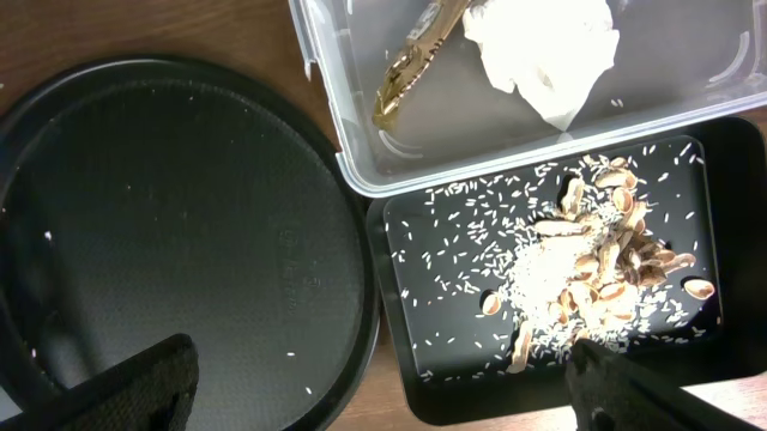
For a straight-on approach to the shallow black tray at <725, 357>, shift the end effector two hundred sixty-nine millimetres right and one hundred fifty-six millimetres down.
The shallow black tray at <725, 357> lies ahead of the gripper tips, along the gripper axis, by one hundred fifty-eight millimetres.
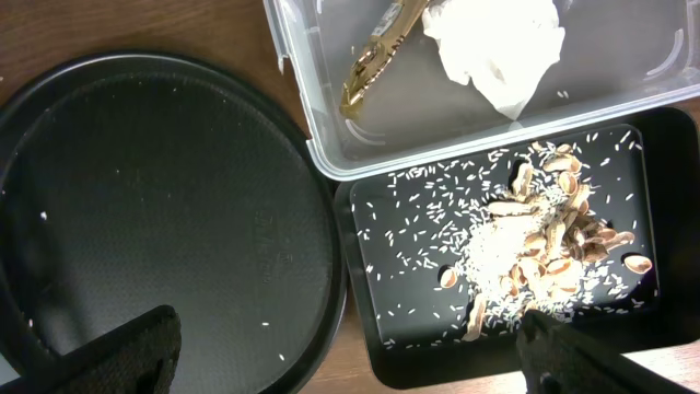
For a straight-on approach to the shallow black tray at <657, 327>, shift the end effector two hundred sixty-five millimetres right and one hundred fifty-six millimetres down.
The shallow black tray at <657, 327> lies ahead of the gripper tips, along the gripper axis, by one hundred fifty-eight millimetres.
